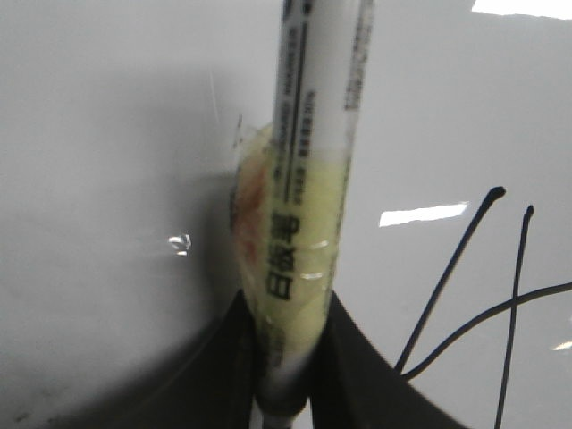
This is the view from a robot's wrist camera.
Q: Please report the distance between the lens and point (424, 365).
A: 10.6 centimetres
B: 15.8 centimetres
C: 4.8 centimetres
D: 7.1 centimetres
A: B
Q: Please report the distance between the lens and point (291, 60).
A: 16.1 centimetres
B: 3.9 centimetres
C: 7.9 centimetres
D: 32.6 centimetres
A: C
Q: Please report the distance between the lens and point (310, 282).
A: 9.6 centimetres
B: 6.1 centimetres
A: A
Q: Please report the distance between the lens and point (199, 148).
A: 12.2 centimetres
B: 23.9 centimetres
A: A
